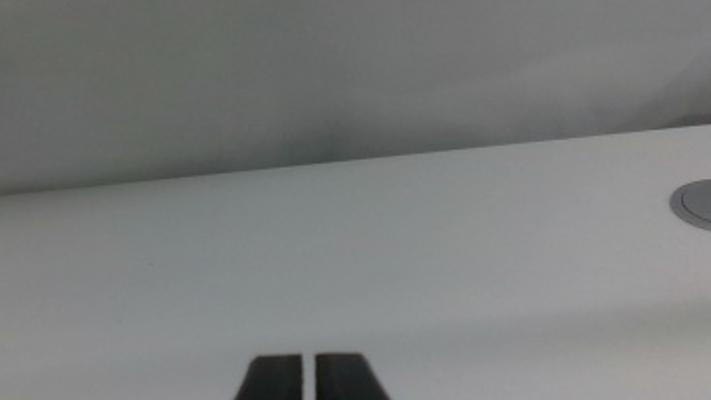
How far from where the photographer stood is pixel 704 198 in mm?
508

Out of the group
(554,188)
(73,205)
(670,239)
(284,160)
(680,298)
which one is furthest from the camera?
(284,160)

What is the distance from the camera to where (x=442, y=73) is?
0.591 meters

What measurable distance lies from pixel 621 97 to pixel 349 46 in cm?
19.0

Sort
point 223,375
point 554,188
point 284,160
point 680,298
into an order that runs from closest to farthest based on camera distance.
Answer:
1. point 223,375
2. point 680,298
3. point 554,188
4. point 284,160

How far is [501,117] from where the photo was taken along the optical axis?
61.3 centimetres

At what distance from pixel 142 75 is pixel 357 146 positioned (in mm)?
152

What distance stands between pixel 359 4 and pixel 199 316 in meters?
0.228

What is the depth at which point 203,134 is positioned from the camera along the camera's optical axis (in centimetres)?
58.9

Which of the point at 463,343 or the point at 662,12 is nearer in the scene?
the point at 463,343

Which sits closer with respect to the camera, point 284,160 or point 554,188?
point 554,188

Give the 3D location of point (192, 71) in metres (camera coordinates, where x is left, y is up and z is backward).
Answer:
(0.105, 0.082, -0.566)

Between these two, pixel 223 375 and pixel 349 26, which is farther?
pixel 349 26

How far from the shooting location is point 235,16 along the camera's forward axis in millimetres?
551

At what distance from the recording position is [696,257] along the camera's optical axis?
0.460 meters

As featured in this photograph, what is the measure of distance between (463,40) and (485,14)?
0.021m

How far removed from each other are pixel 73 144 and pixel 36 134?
2.5 cm

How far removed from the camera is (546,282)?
0.449 m

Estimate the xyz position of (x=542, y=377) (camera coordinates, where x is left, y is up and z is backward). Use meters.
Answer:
(-0.079, -0.075, -0.390)

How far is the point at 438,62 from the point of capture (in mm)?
586

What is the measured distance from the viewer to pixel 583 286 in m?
0.445

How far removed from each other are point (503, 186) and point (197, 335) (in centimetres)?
20.7

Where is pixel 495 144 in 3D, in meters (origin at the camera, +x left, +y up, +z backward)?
(-0.096, 0.038, -0.623)
